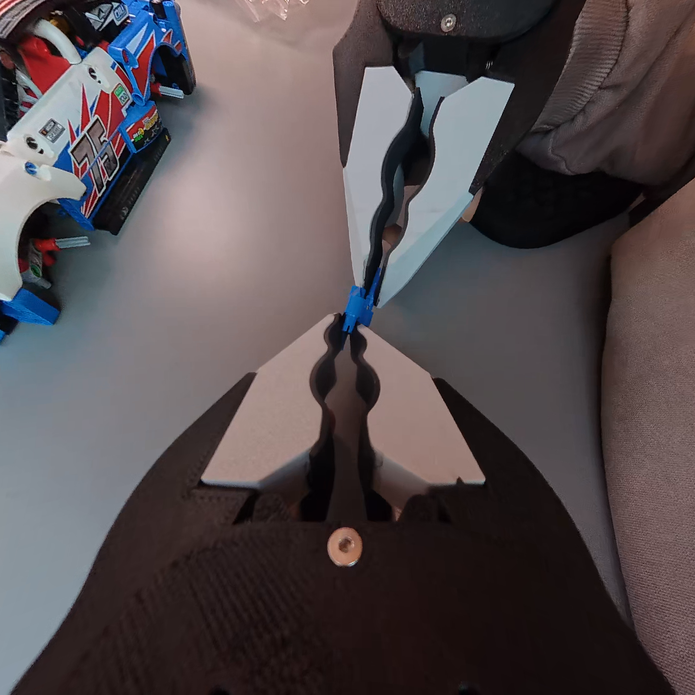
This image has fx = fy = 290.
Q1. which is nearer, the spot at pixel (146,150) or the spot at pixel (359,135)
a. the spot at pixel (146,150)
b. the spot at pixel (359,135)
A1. b. the spot at pixel (359,135)

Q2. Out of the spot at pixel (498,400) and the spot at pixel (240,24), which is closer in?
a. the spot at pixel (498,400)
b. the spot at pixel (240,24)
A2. a. the spot at pixel (498,400)

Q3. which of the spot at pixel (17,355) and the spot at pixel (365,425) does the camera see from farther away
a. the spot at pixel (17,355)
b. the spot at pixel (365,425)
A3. a. the spot at pixel (17,355)

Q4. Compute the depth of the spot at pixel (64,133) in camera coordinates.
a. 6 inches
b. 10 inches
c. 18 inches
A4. a. 6 inches

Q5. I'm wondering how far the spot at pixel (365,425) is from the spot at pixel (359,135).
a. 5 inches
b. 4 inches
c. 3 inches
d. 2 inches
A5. a. 5 inches

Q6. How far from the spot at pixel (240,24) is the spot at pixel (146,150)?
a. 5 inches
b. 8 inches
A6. b. 8 inches

